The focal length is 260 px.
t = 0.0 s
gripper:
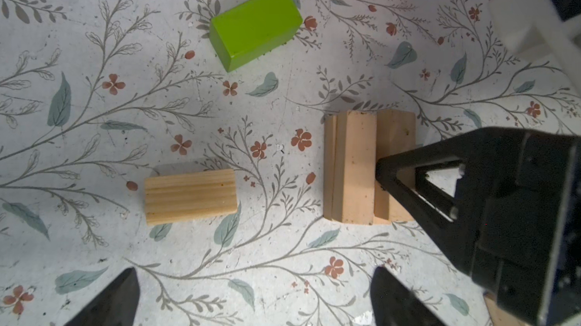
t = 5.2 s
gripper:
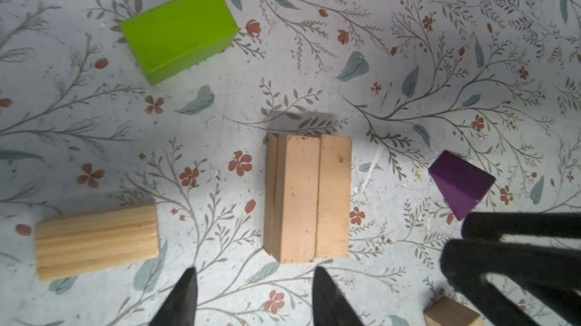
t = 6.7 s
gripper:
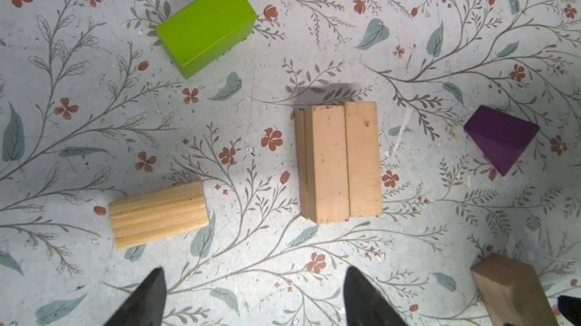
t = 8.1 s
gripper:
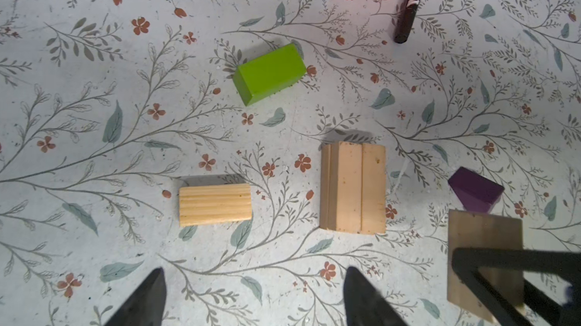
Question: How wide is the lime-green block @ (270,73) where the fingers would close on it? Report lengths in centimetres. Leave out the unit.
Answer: 3.4

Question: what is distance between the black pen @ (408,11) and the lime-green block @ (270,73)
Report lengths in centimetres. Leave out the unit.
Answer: 20.2

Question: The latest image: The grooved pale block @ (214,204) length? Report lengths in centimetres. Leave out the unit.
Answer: 6.0

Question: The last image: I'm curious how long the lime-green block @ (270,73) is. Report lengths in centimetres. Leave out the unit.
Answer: 6.7

